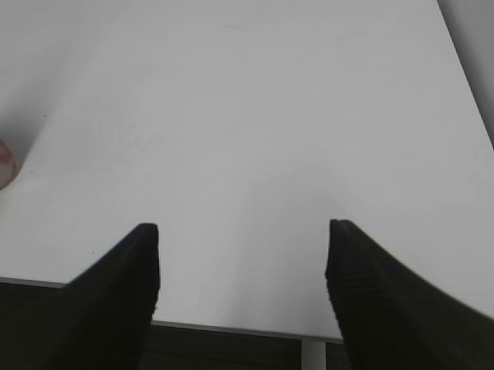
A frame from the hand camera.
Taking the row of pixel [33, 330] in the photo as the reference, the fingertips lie above it.
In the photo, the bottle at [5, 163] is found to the left of the gripper.
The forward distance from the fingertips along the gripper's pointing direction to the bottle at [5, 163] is 10.7 in.
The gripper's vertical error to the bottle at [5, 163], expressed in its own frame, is 3.3 in down.
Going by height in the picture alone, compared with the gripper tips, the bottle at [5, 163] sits higher.
